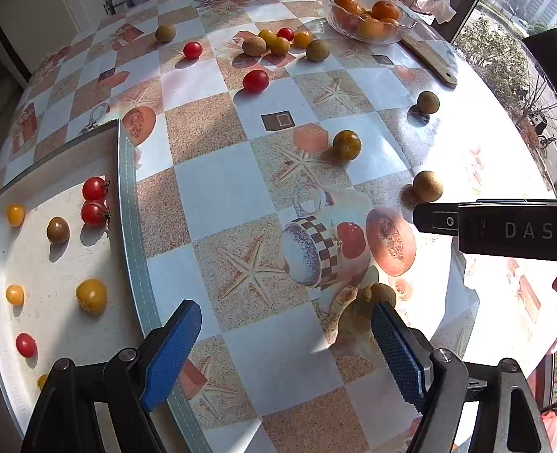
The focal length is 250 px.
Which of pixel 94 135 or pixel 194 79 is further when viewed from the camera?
pixel 194 79

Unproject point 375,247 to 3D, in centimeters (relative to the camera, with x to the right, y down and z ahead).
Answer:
(7.1, 1.5, 17.6)

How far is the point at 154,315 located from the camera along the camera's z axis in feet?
0.477

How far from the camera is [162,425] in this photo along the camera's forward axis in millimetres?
127

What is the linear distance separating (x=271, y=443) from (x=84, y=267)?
19.4 centimetres

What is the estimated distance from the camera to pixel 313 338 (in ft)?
0.513

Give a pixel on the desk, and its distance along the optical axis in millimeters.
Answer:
(218,188), 185 millimeters

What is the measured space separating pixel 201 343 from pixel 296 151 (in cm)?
15.9

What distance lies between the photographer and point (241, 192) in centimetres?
18.4

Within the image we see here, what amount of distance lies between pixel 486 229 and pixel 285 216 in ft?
0.425

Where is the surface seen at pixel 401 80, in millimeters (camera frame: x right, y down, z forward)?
(140, -171, 235)

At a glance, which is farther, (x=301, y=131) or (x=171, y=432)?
(x=301, y=131)

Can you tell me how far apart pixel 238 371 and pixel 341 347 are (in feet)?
0.232

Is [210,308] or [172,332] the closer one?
[172,332]

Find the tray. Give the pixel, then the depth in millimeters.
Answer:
(131, 217), 155 millimeters

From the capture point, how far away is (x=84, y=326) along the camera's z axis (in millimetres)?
143

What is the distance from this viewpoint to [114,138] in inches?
6.95

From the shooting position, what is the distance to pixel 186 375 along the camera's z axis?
0.145 m

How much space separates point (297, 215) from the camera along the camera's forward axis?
18.1 cm
